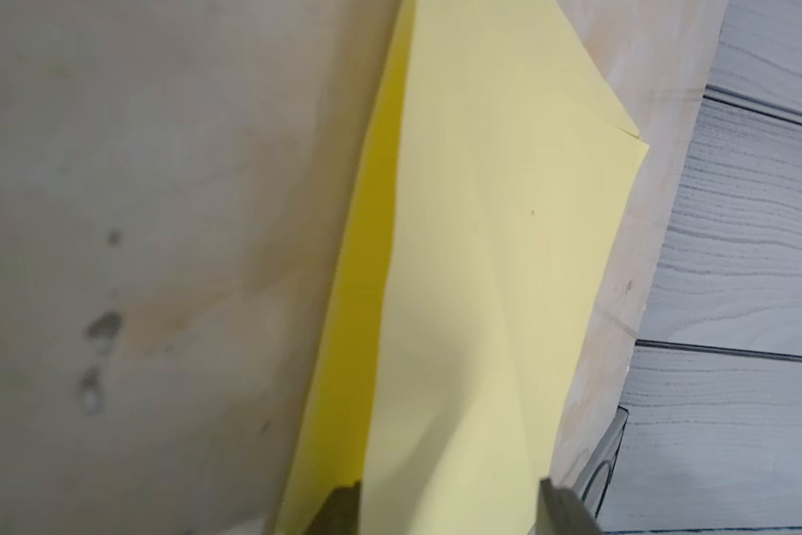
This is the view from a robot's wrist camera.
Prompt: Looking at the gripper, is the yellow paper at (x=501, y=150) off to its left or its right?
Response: Right for the yellow paper.

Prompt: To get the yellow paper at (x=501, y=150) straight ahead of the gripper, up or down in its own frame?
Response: Move the gripper up.

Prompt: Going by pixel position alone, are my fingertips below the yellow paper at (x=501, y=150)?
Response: Yes.

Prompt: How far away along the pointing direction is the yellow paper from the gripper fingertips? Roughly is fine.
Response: Approximately 2 inches.

